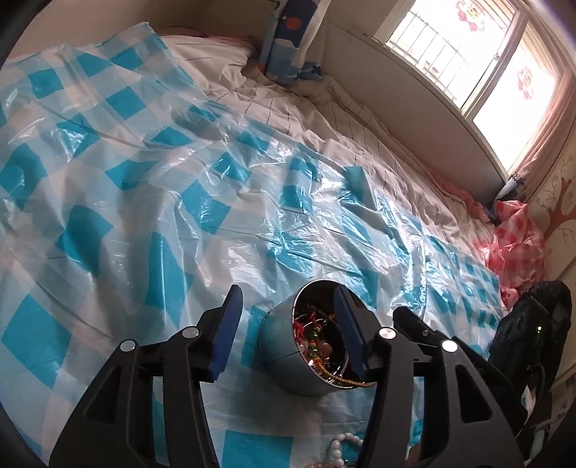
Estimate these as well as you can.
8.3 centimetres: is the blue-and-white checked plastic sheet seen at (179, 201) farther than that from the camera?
yes
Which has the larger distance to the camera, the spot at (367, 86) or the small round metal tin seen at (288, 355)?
spot at (367, 86)
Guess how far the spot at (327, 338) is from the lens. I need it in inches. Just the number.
7.4
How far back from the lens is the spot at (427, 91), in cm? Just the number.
72.5
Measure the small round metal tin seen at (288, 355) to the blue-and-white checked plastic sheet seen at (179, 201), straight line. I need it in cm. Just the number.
16.5
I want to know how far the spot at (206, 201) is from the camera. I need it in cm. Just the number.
23.7
